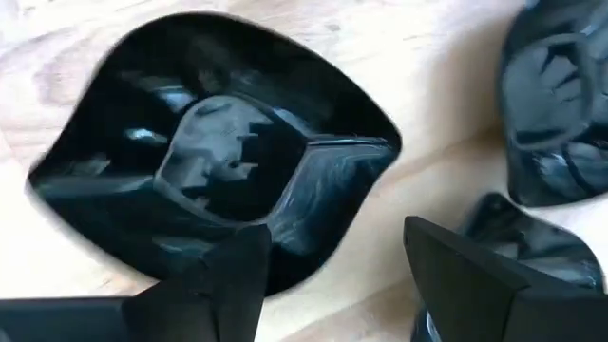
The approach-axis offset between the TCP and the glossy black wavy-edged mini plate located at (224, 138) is 0.025 meters.
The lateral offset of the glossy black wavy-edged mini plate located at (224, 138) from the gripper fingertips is 0.043 meters to the left.
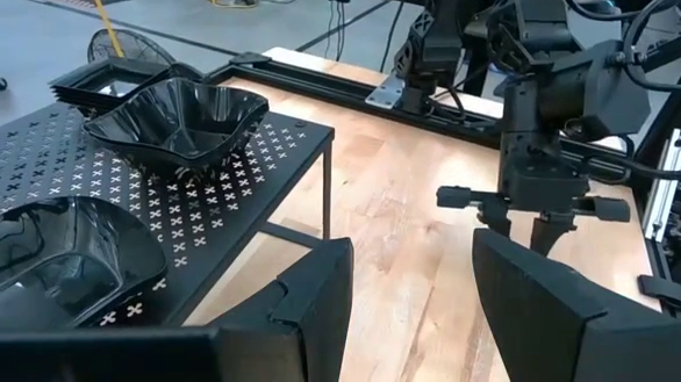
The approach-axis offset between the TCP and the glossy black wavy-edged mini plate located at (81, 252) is 0.062 meters.
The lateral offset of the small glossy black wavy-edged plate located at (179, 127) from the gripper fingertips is 0.160 meters to the left.
